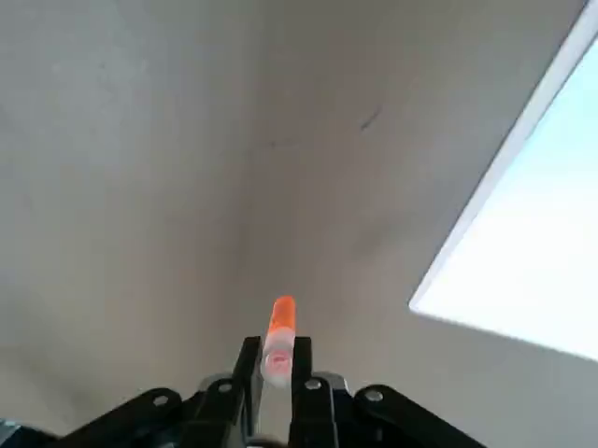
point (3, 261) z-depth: 41 centimeters
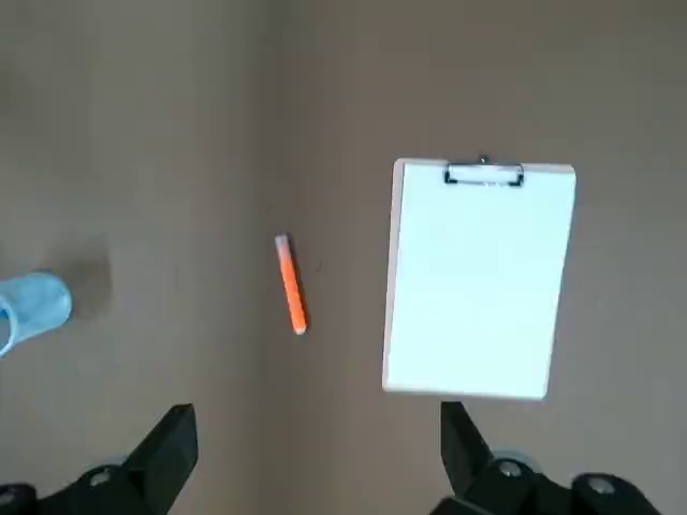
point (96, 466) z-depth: 61 centimeters
